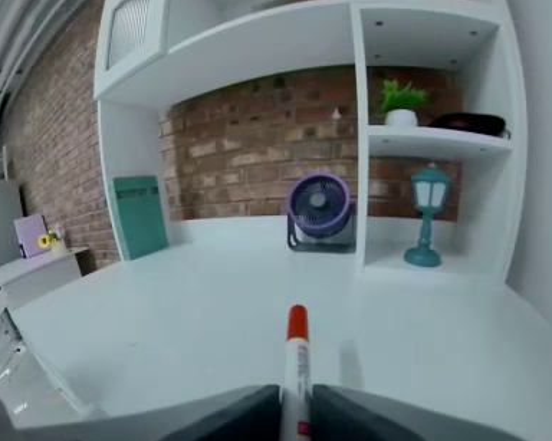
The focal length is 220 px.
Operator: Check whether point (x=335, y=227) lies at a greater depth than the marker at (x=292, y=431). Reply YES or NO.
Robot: YES
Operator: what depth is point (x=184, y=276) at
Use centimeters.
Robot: 43.5
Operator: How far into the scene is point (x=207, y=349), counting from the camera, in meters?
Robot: 0.200
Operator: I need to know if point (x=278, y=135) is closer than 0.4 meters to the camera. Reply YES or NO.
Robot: NO
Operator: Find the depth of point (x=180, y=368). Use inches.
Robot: 6.8
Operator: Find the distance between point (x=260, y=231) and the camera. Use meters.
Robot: 0.688
